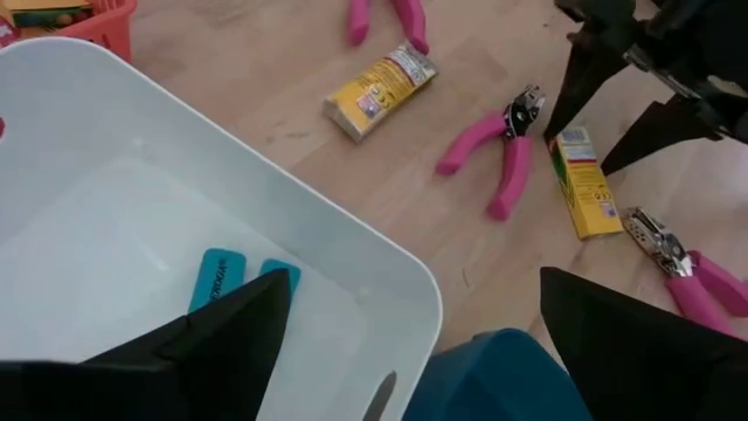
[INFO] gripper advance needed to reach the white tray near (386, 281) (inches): 2.7
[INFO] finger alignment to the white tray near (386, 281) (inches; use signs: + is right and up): -0.2, -1.6
